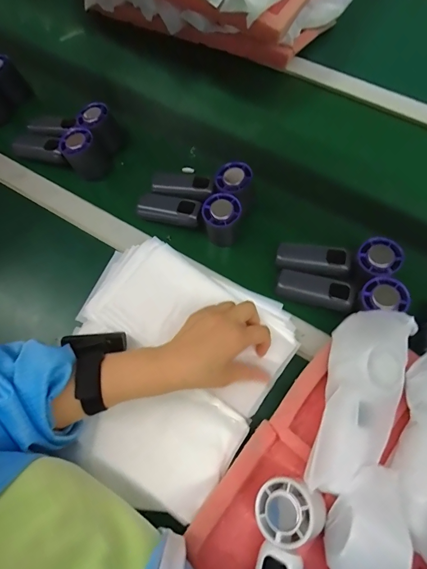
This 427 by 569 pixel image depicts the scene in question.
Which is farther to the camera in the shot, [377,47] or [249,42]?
[377,47]

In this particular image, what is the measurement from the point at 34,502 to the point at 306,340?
32.1 cm

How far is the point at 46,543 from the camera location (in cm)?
22.7

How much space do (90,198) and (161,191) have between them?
137mm

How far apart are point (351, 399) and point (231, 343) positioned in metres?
0.13

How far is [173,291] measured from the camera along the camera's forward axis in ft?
1.50

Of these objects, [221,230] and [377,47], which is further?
[377,47]

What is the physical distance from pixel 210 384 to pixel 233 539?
15.4 centimetres

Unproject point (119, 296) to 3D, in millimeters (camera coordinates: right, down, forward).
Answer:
(-124, 16, 452)

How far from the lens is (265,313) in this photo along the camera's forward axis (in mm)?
435

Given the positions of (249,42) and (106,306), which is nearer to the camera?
(106,306)

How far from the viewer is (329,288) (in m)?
0.44

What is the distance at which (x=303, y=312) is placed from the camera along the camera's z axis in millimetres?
446

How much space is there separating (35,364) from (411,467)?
1.224ft

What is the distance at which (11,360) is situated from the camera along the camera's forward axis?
1.060 feet

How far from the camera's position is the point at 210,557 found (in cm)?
33.9

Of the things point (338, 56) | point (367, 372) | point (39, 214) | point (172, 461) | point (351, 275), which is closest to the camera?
point (367, 372)

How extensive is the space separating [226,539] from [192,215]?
379 millimetres

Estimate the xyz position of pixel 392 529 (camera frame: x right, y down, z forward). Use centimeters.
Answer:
(16.0, 21.9, 30.6)

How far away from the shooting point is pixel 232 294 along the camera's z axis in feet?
1.53

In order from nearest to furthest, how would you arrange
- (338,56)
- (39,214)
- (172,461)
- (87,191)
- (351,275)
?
(172,461) < (351,275) < (39,214) < (87,191) < (338,56)

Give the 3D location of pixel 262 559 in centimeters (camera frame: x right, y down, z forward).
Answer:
(4.5, 25.1, 31.2)

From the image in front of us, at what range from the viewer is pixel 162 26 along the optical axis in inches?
26.27
